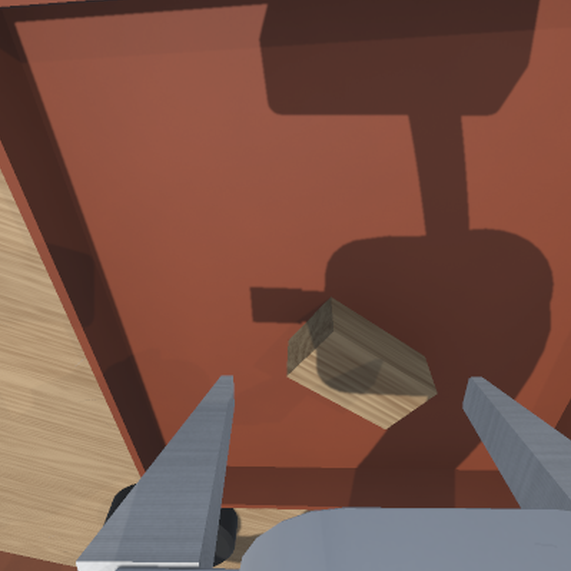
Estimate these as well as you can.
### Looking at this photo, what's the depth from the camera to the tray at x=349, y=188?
0.147 meters

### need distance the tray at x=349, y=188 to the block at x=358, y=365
0.067 meters

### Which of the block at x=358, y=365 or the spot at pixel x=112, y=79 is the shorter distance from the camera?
the spot at pixel x=112, y=79

